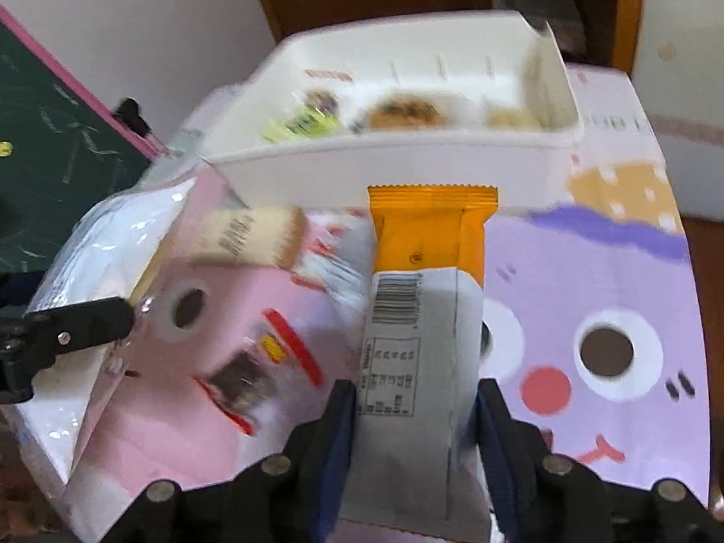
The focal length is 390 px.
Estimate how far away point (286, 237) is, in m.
0.323
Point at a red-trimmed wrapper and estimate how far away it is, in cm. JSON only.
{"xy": [265, 361], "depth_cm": 27.8}
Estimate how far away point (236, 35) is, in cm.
116.3
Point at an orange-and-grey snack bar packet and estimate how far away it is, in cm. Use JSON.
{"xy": [422, 327], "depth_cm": 11.3}
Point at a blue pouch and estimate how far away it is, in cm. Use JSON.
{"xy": [111, 231], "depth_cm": 14.1}
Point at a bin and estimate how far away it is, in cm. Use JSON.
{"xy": [401, 166], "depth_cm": 27.9}
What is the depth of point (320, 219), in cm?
34.2
